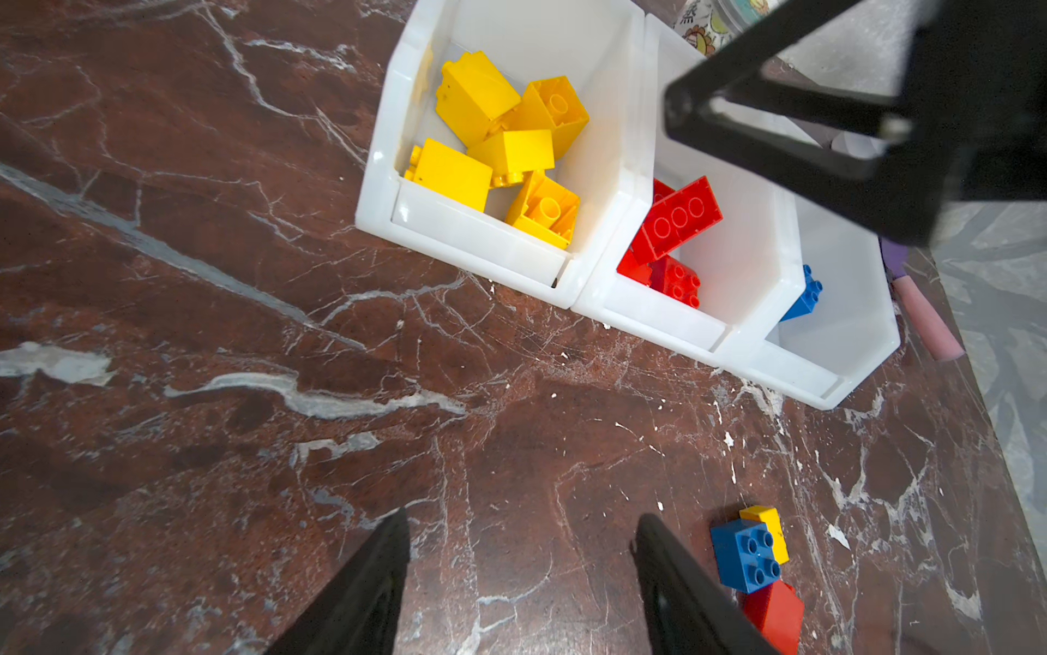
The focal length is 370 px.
Relative to the blue plastic brick near (743, 542), the yellow brick near (477, 94) is, in the camera's directions, 165 millimetres left, 256 millimetres up and 13 millimetres back.
compared to the smooth white plastic bin near (543, 39), the blue plastic brick near (743, 542) is more to the right in this shot.
The vertical direction in the picture that takes the smooth white plastic bin near (543, 39) to the blue plastic brick near (743, 542) is down.
